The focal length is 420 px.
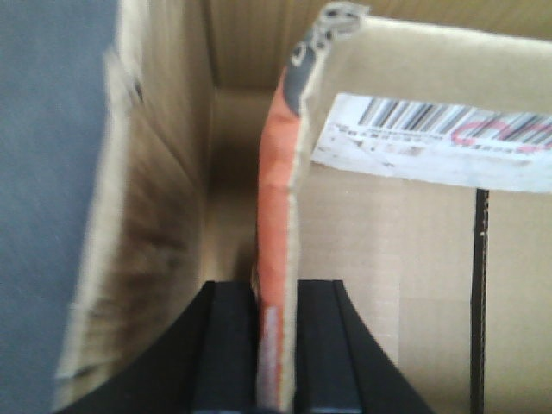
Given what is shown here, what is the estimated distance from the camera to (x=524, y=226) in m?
0.257

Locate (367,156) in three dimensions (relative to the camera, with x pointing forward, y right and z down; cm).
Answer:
(18.5, 4.5, -1.4)

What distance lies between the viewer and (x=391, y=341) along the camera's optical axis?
0.249m

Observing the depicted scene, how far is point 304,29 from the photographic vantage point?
7.10 inches

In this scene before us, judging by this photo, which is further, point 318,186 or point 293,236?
point 318,186

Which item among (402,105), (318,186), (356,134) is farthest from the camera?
(318,186)

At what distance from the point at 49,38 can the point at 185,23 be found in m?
0.212

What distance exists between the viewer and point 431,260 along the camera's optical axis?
0.255 meters

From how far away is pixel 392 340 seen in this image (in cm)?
24.9

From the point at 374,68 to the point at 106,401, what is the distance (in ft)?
0.282

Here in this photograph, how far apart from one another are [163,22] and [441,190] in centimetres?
19.8

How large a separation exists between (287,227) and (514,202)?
0.227 m

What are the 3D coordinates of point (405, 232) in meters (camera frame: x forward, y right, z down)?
(0.254, 0.083, 0.027)

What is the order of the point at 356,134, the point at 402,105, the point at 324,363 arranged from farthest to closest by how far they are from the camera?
1. the point at 356,134
2. the point at 402,105
3. the point at 324,363

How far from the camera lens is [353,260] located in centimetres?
24.9

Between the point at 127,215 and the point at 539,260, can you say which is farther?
the point at 539,260

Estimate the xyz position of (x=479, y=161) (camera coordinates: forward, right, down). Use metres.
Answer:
(0.171, 0.086, -0.010)

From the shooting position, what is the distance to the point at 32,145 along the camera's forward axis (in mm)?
290

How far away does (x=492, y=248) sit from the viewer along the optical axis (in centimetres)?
25.7

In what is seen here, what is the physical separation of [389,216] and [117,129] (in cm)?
19.8

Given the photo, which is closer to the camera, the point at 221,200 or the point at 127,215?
the point at 127,215

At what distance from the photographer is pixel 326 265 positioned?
0.811 ft

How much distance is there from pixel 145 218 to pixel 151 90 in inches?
1.23
